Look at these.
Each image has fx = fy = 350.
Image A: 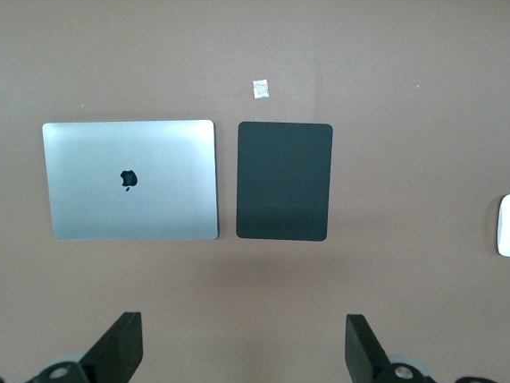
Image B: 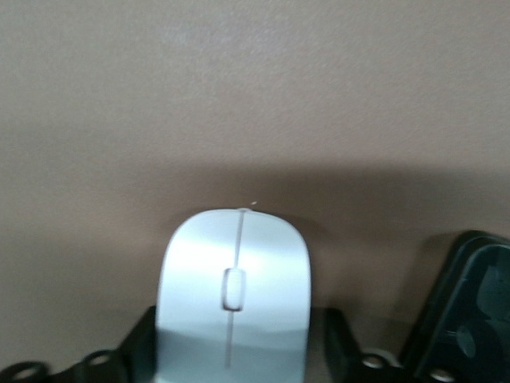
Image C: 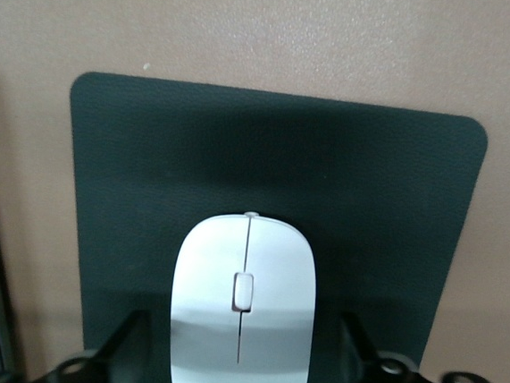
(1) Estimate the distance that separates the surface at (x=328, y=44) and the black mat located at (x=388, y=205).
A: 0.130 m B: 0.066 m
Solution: B
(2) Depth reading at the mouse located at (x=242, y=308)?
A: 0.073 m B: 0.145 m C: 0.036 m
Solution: B
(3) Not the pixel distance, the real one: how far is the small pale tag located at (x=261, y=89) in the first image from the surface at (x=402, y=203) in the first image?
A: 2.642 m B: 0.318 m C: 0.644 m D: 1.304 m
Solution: B
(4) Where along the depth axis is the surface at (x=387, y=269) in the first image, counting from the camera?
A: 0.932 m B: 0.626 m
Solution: B
